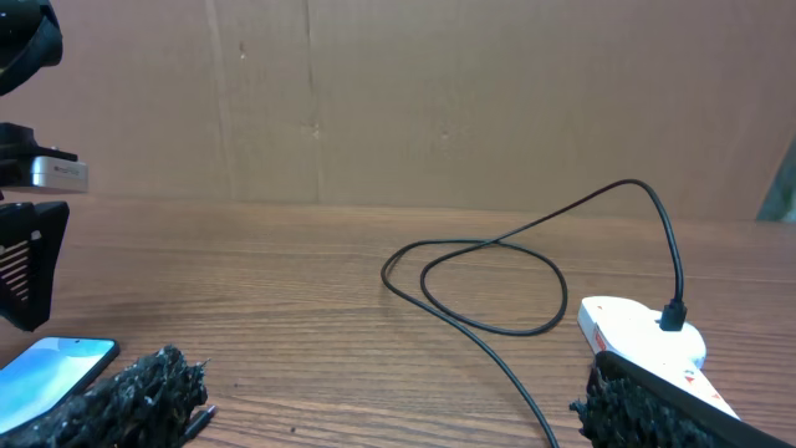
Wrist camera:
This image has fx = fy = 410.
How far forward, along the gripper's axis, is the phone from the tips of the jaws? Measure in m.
Roughly 0.172 metres
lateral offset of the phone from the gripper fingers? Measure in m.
0.275 metres to the left
